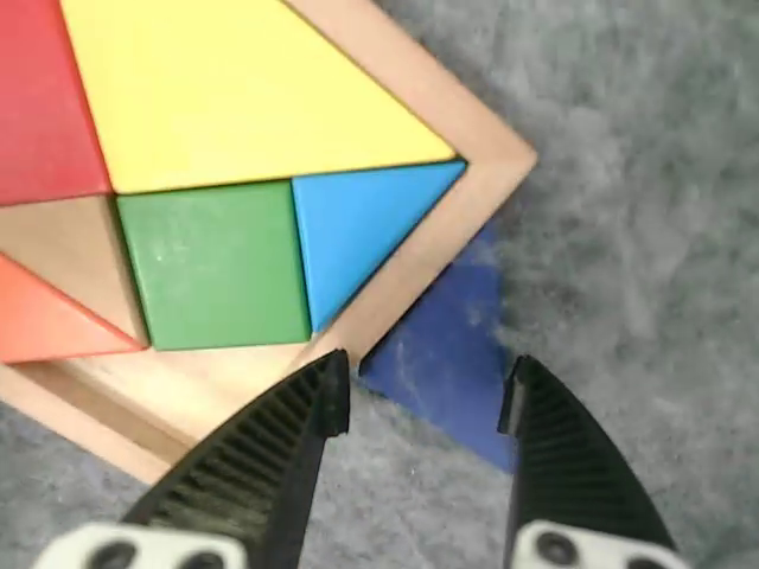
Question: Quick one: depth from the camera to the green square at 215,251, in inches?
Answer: Roughly 4.6 in.

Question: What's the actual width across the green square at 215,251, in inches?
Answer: I'd put it at 1.4 in.

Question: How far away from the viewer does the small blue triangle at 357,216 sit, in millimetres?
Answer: 113 mm from the camera.

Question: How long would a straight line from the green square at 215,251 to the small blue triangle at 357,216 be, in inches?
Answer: Close to 1.3 in.

